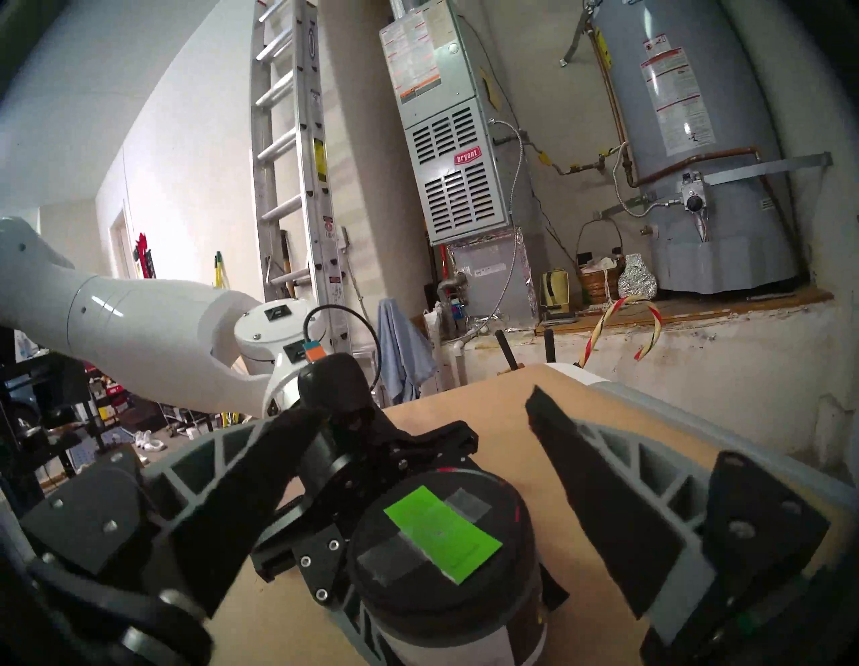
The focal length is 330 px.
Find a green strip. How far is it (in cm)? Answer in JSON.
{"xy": [457, 546], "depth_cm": 10.9}
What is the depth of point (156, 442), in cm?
270.1
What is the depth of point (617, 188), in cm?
147.0
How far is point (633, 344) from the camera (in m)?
1.08
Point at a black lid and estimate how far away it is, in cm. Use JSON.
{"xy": [421, 604], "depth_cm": 9.0}
